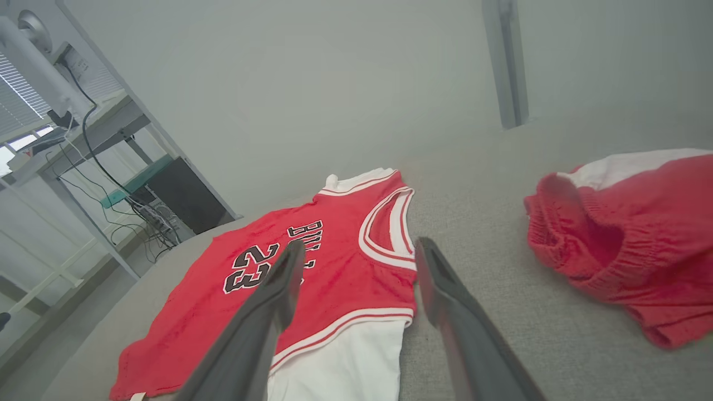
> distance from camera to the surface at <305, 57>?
69.2 centimeters
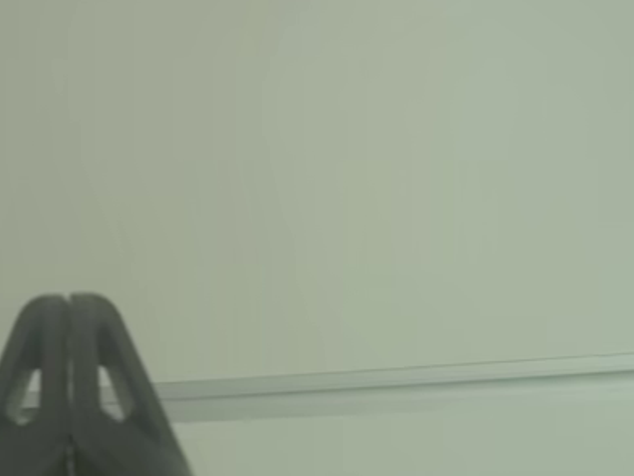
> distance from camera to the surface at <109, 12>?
54.3 centimeters
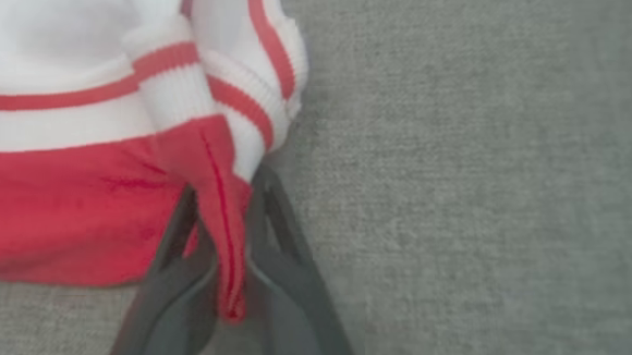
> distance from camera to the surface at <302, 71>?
11.3 centimeters
